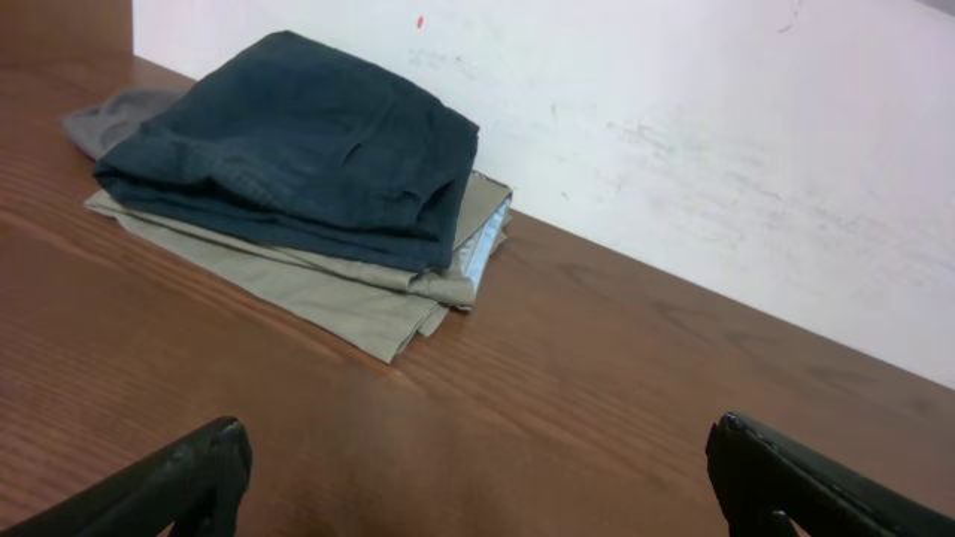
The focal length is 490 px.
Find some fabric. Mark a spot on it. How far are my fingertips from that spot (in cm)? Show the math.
Where the fingertips would meet: at (475, 441), depth: about 9.5 cm
Fabric: at (306, 155), depth: about 41.8 cm
Ahead = object depth - fingertip depth = 41.8 - 9.5 = 32.3 cm
Right of the fingertips: about -14.9 cm
Down from the fingertips: about -13.2 cm
Straight-line distance = sqrt(ahead^2 + right^2 + down^2) = sqrt(32.3^2 + (-14.9)^2 + (-13.2)^2) = 37.9 cm
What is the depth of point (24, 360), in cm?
25.1
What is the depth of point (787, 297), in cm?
60.9
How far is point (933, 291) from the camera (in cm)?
56.9
